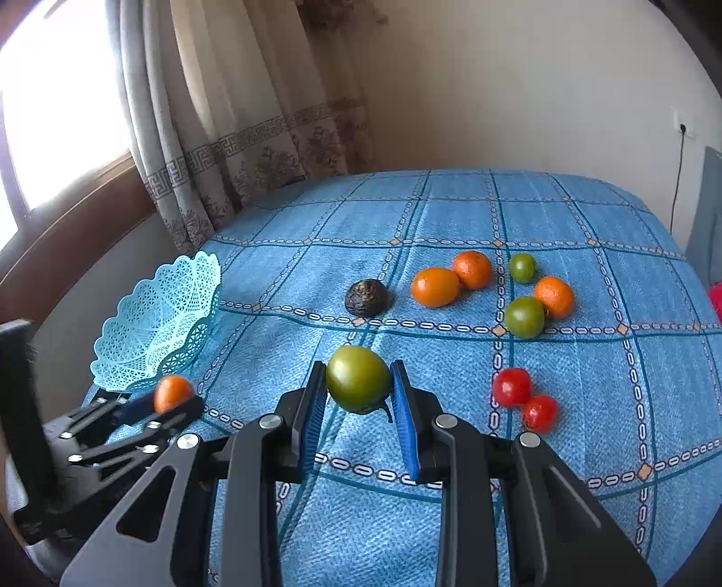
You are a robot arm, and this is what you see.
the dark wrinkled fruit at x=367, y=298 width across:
3.9 centimetres
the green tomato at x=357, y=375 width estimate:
2.8 centimetres
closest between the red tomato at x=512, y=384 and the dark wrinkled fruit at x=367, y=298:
the red tomato
